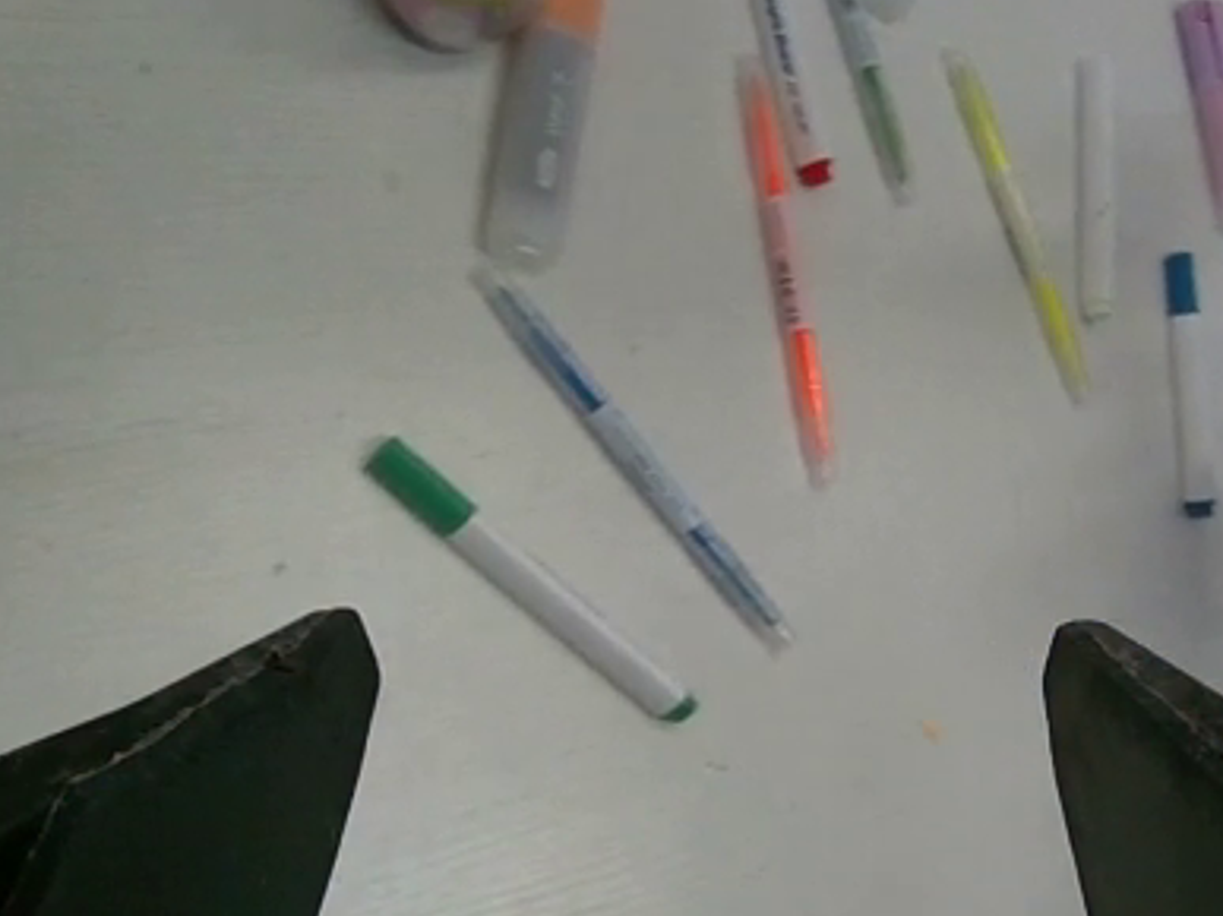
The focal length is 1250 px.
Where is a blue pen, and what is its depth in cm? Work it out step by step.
Location: (627, 446)
Opposite edges: (483, 270), (785, 644)
Size in pixels = sqrt((785 - 483)^2 + (644 - 270)^2) = 481 px
Real size: about 15.5 cm
Distance = focal length * real size / size in pixels = 1250 * 15.5 / 481 = 40.3 cm
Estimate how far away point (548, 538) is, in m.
0.374
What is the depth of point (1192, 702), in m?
0.111
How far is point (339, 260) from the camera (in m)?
0.350
